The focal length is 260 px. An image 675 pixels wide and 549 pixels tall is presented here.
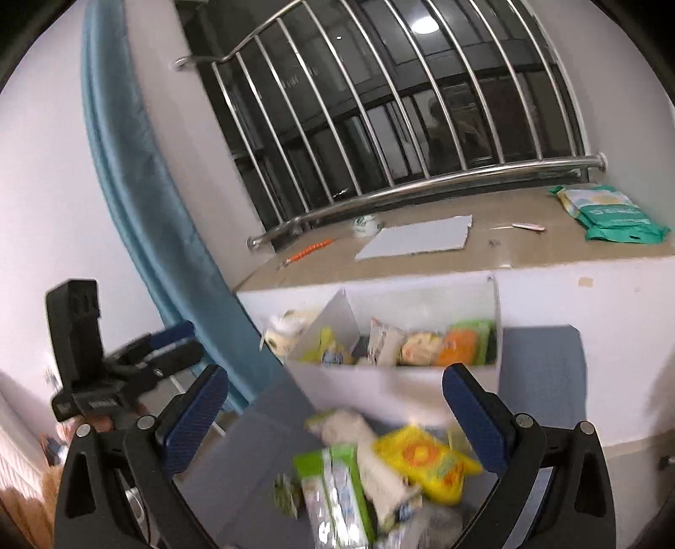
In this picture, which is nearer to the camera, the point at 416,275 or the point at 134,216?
the point at 416,275

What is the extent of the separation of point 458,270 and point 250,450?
0.467 metres

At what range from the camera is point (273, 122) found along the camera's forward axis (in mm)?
883

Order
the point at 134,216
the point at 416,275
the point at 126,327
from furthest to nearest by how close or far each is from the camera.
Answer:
1. the point at 126,327
2. the point at 134,216
3. the point at 416,275

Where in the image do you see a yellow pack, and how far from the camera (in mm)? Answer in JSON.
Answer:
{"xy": [424, 462], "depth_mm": 237}

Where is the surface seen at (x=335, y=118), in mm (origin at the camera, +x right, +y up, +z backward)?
(8, 604, -767)

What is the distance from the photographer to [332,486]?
23.1cm

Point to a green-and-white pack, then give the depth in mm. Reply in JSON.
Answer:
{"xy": [338, 490], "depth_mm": 226}

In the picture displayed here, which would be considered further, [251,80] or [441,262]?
[251,80]

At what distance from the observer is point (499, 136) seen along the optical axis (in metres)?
0.546

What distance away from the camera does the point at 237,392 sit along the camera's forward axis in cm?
82.8

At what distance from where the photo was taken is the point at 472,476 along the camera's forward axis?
0.214 m

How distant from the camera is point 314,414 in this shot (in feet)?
1.325

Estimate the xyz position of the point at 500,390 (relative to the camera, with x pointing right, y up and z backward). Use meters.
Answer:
(0.240, -0.142, -0.299)

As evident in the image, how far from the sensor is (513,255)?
365 millimetres

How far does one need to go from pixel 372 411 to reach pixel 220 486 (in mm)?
285

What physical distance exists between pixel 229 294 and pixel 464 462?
72.3cm

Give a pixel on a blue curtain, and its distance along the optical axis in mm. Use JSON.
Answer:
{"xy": [168, 236], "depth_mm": 603}

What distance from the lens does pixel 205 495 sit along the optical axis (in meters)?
0.291

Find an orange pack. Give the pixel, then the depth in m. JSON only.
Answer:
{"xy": [455, 349], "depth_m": 0.351}

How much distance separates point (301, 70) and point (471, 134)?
646 mm
